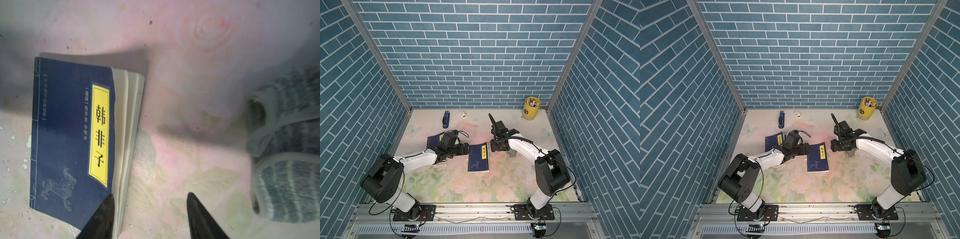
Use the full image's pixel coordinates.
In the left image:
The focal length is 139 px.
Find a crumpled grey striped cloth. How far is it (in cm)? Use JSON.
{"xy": [298, 184], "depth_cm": 11.6}
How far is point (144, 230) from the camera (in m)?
0.169
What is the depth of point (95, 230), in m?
0.065
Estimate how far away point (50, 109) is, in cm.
16.2
